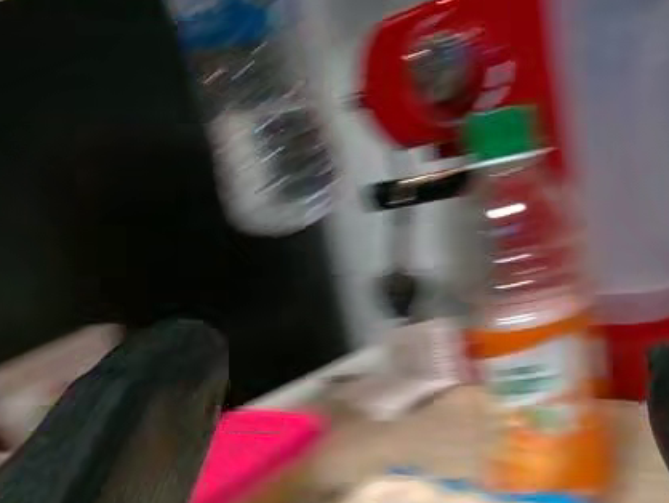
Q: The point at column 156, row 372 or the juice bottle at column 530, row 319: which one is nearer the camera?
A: point at column 156, row 372
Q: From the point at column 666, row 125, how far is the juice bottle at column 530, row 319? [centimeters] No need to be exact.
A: 19
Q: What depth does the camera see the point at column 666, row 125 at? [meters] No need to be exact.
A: 0.37
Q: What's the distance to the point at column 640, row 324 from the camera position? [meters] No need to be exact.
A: 0.37
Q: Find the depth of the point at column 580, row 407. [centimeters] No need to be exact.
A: 26
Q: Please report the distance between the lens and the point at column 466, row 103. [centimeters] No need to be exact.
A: 42
